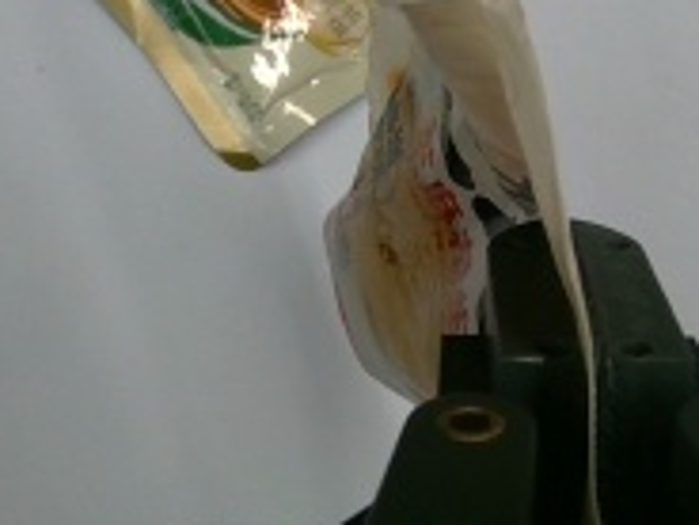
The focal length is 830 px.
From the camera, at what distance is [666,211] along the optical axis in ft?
1.01

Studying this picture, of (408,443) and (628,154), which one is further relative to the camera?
(628,154)

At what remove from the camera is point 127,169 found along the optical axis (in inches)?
11.55

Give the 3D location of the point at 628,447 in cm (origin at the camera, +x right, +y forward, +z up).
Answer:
(2.7, 7.6, -1.8)

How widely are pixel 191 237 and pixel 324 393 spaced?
6.9 cm

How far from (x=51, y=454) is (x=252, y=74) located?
13.9cm

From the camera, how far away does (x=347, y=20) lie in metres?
0.30

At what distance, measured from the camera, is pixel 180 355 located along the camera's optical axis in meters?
0.28

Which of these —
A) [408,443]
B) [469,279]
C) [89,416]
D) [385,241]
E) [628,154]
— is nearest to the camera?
[408,443]

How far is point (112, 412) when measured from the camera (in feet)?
0.92

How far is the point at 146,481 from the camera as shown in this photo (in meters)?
0.28

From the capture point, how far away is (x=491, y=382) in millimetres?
84

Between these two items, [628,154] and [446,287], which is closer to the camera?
[446,287]

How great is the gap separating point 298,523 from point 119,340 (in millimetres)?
83

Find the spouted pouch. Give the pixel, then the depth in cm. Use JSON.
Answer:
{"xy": [442, 237], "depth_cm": 14.7}

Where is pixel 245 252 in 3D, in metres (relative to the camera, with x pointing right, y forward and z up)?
(-0.034, 0.292, 0.003)

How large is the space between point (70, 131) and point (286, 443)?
12.7 centimetres

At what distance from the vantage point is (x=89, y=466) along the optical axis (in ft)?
0.91
